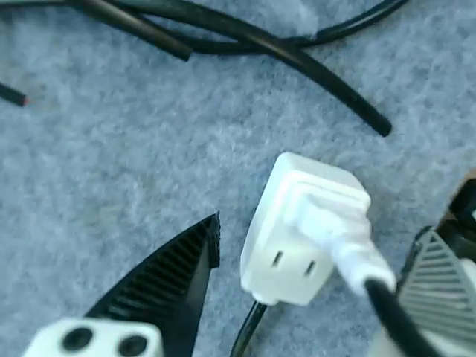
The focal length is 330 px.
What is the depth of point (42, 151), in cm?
11.3
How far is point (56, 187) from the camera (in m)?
0.119
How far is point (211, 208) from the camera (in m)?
0.123
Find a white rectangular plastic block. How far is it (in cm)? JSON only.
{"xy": [285, 268], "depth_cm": 10.9}
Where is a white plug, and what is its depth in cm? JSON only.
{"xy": [309, 226], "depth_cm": 9.0}
